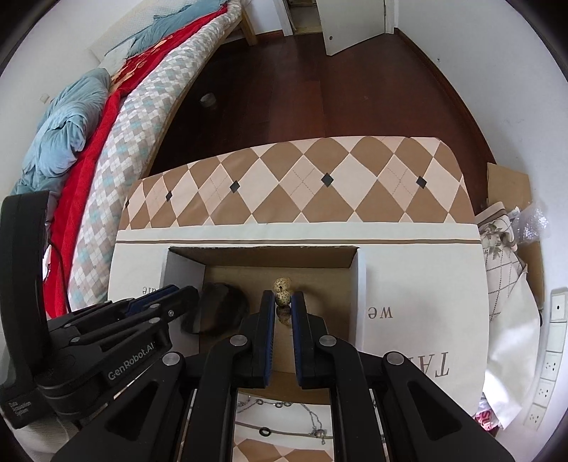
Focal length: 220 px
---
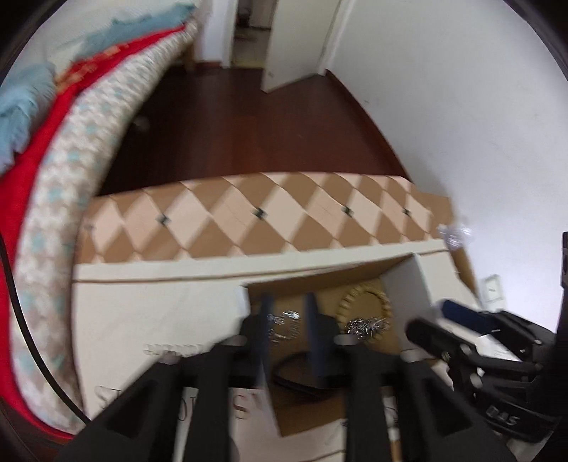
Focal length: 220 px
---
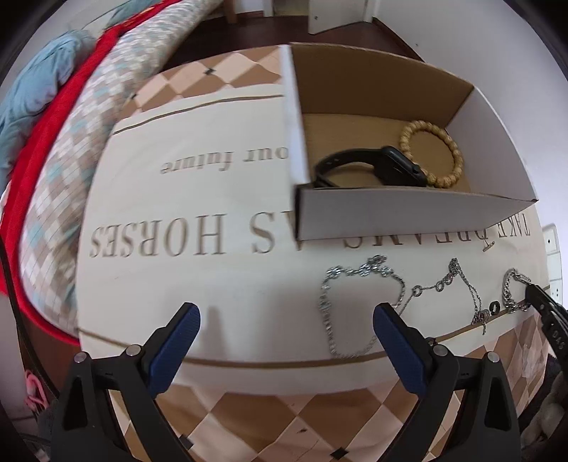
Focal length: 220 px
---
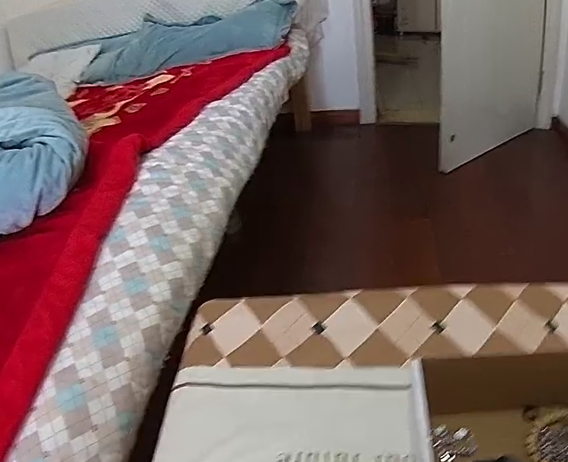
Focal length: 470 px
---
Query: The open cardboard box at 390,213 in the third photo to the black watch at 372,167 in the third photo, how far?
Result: About 6.8 centimeters
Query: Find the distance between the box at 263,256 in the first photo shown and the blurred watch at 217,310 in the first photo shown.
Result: About 8.4 centimeters
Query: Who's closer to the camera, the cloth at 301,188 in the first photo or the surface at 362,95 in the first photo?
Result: The cloth at 301,188 in the first photo
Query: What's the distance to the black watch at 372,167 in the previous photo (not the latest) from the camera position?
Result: About 15.1 centimeters
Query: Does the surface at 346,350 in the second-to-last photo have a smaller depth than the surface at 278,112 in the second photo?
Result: Yes
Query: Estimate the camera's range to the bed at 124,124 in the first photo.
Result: About 42.4 centimeters
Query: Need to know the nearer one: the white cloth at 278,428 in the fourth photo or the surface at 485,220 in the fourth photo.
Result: The white cloth at 278,428 in the fourth photo
